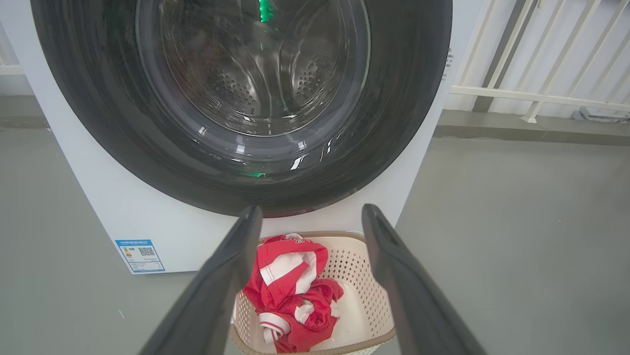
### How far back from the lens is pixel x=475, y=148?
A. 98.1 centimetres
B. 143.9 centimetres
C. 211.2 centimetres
B

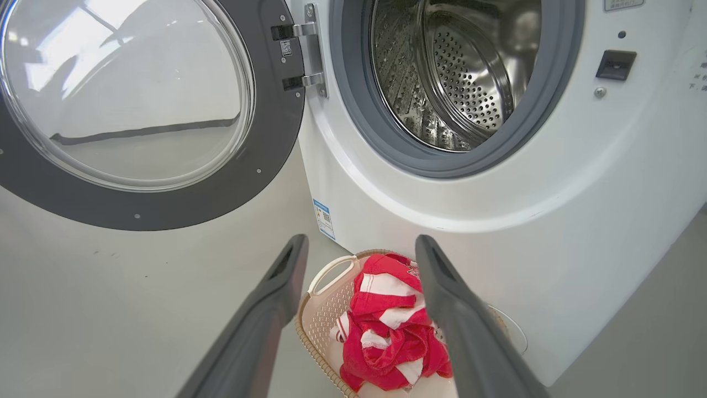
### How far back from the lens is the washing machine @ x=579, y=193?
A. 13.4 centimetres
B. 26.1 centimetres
B

